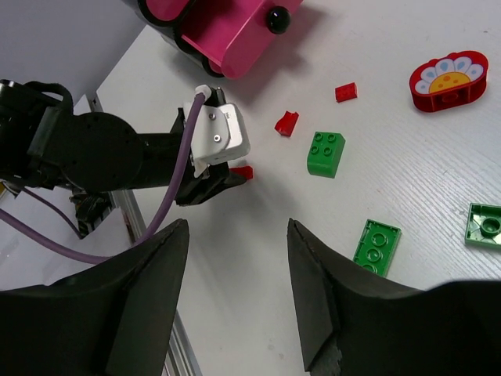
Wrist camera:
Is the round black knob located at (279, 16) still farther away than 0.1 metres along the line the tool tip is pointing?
Yes
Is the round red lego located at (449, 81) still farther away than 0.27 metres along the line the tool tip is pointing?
No
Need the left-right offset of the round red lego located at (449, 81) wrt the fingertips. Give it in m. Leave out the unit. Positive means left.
-0.190
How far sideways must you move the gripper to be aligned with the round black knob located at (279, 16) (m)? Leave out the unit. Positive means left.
-0.038
